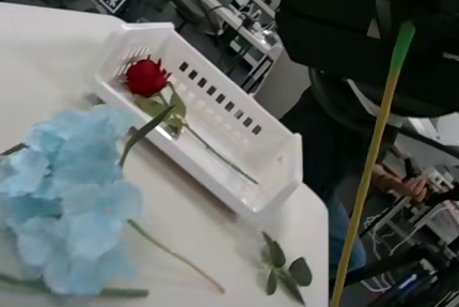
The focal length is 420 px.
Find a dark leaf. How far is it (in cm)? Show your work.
Location: (299, 271)
Edges: (295, 261), (307, 286)
Size in the image = √((307 − 295)² + (286 − 261)²) = 28 px
True size ≈ 4.3 cm
Depth = focal length × true size ÷ size in the image = 420 × 4.3 ÷ 28 = 64.5 cm
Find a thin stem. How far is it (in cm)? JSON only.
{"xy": [155, 242], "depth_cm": 49.0}
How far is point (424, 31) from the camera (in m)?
0.143
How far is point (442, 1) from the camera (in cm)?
13.2
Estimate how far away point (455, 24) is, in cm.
13.8
